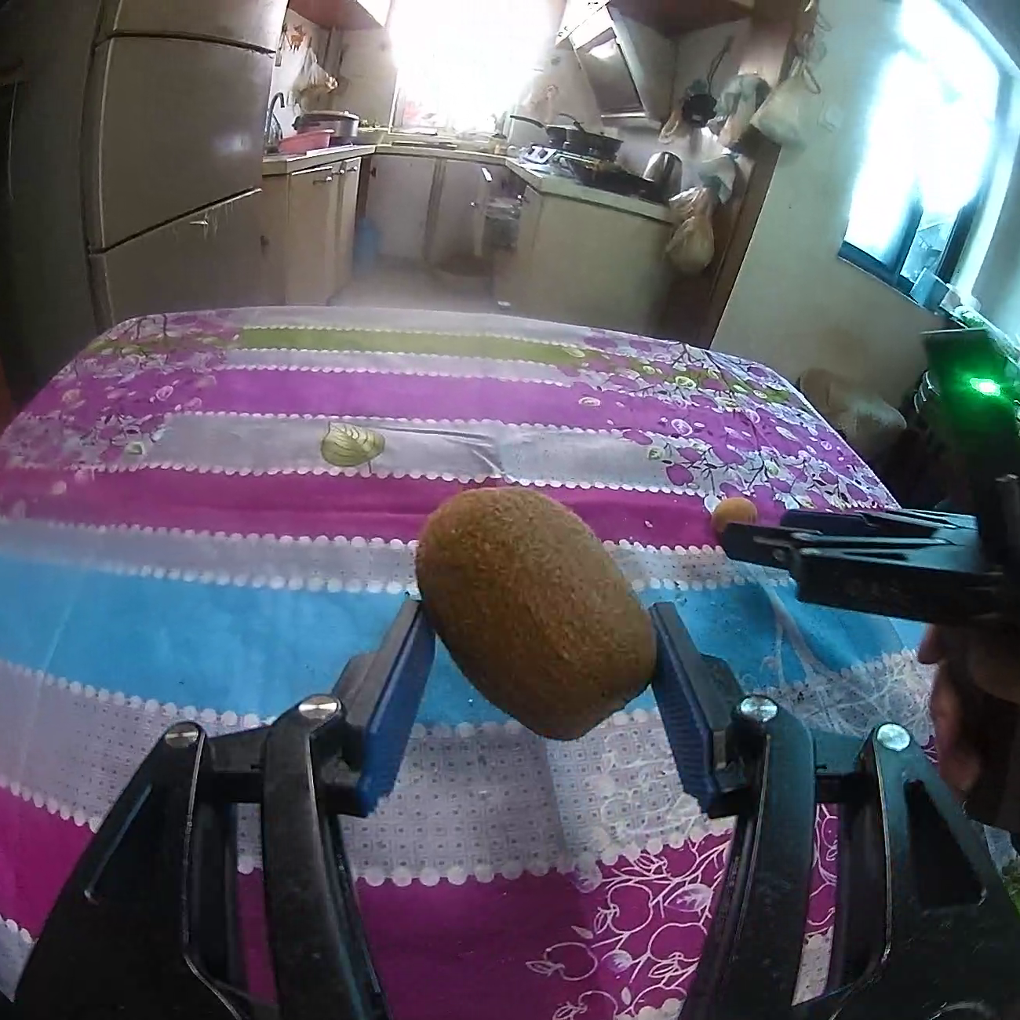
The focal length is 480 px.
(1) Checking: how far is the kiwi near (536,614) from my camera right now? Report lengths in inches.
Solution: 3.9 inches
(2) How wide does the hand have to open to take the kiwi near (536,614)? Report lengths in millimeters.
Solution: 44 millimeters
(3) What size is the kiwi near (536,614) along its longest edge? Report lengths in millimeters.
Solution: 63 millimeters
